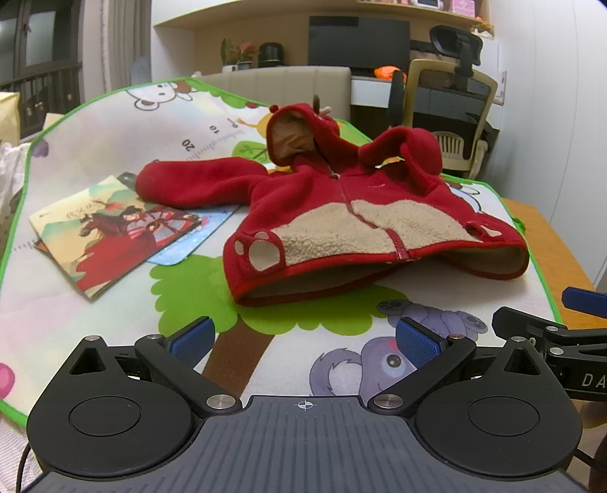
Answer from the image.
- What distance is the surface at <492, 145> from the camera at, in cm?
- 135.8 cm
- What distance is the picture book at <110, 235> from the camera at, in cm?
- 34.9 cm
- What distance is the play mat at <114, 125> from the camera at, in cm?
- 49.9 cm
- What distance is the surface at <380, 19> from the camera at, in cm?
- 139.9 cm
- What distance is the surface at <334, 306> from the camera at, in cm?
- 26.3 cm
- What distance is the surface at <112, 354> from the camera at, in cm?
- 7.2 cm
